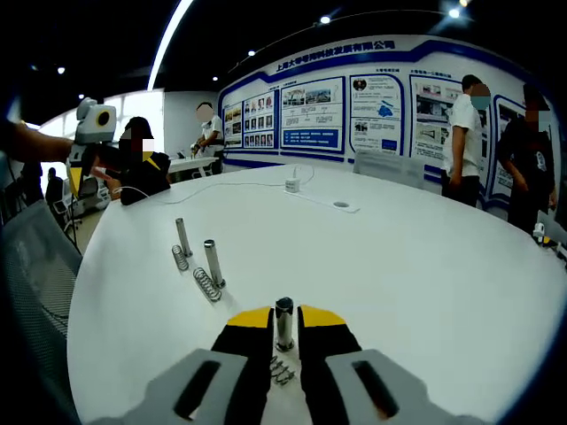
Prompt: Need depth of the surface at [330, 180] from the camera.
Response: The distance between the lens and the surface at [330, 180] is 77.1cm.

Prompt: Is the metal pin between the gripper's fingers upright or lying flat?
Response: Upright

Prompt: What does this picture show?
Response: A gripper with black and yellow fingers reaches over a white table holding small metal pins and springs, with people and blue-and-white wall displays in the background.

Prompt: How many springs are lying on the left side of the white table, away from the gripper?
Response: Two springs

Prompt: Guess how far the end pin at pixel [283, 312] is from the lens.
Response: Measured from the camera, the end pin at pixel [283, 312] is 10.7cm away.

